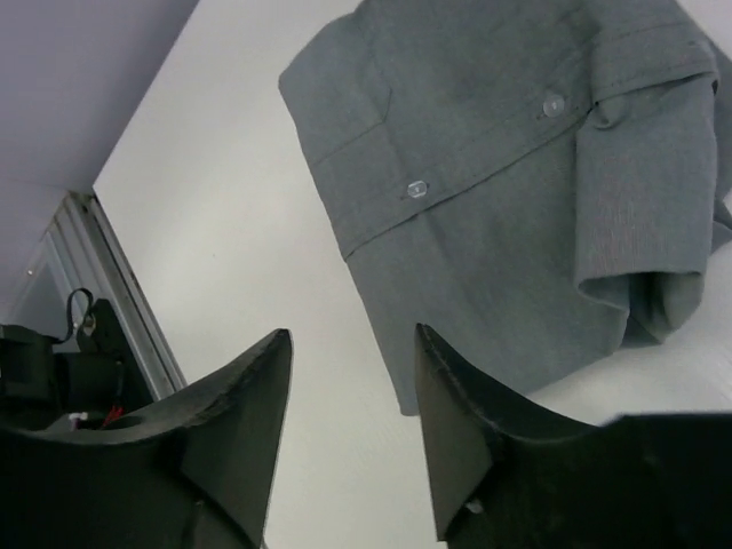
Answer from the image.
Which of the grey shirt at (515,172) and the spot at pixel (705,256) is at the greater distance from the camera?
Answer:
The grey shirt at (515,172).
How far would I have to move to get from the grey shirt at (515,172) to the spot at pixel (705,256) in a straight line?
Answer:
104mm.
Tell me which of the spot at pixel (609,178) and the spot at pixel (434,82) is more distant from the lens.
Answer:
The spot at pixel (434,82).
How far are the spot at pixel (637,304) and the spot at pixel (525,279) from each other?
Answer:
55mm.
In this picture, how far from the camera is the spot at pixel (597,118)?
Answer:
212mm.
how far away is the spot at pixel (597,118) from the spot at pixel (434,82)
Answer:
105mm.
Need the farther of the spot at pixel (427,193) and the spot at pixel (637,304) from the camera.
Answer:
The spot at pixel (427,193).
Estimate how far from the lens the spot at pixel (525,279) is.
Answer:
245mm.
